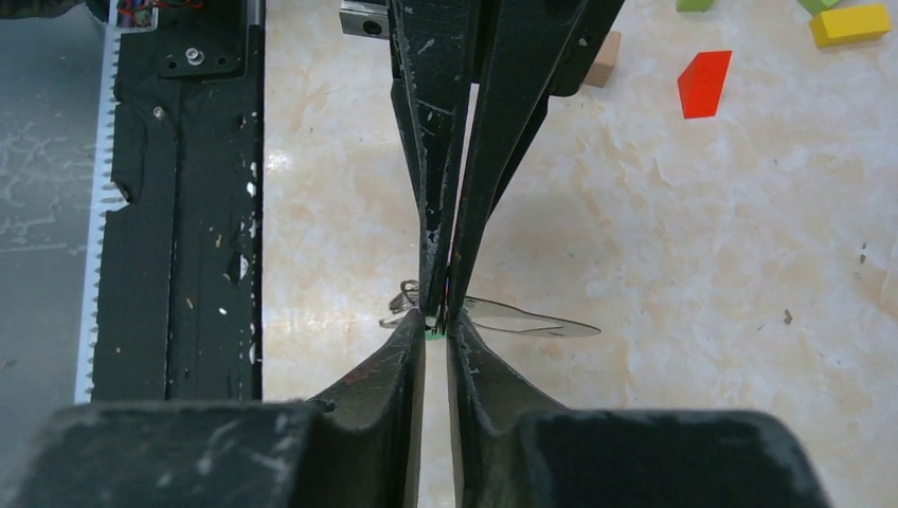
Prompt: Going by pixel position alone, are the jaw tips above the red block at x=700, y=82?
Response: no

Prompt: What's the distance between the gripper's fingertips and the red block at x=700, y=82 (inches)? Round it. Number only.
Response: 12

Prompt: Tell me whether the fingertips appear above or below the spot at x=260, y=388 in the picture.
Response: above

